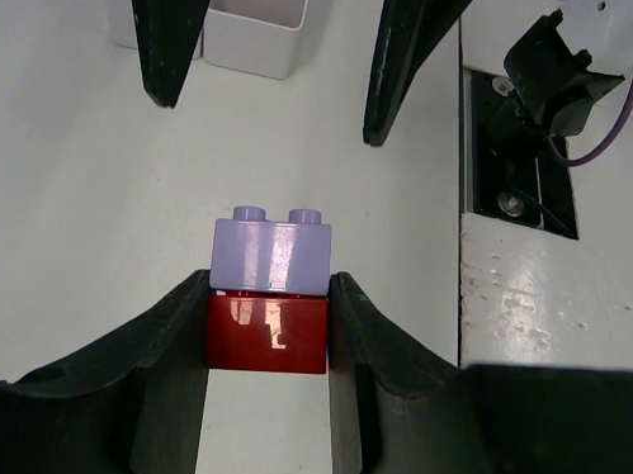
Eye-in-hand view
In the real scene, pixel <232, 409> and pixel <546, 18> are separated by 40.9 cm, point to point.
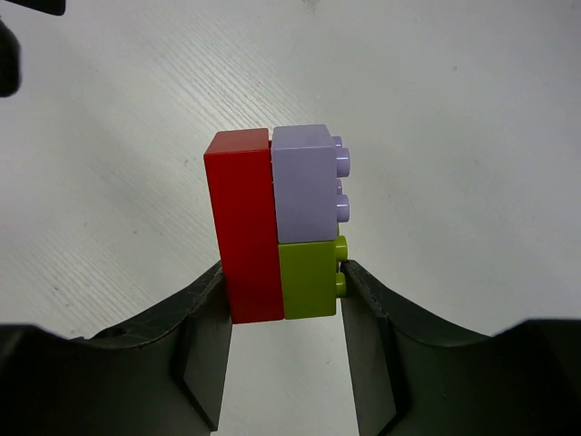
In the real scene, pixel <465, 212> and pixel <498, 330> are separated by 10.0 cm, point to point.
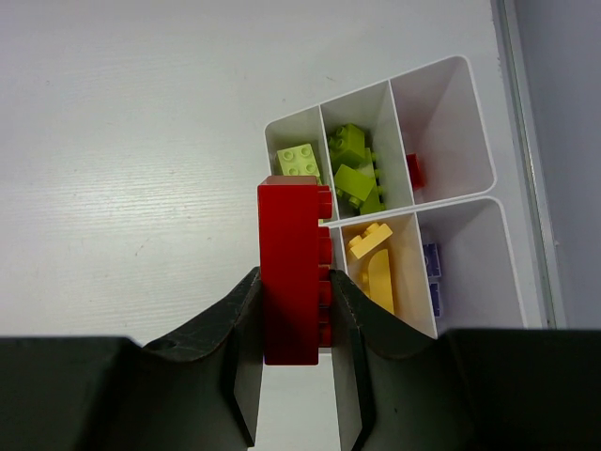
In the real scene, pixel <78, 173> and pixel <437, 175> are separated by 35.0 cm, point to point.
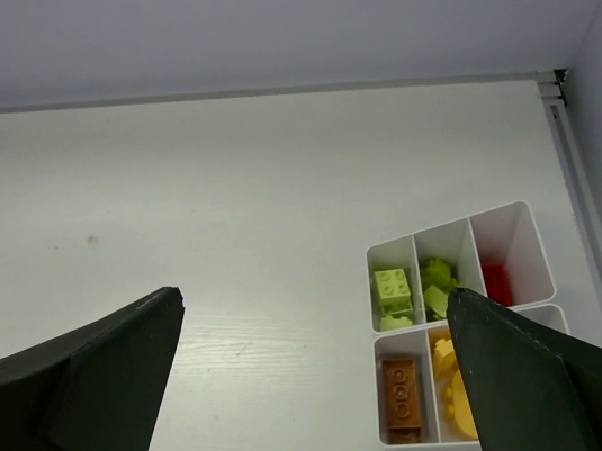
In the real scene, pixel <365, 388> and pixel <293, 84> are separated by 48.0 cm, point to point.
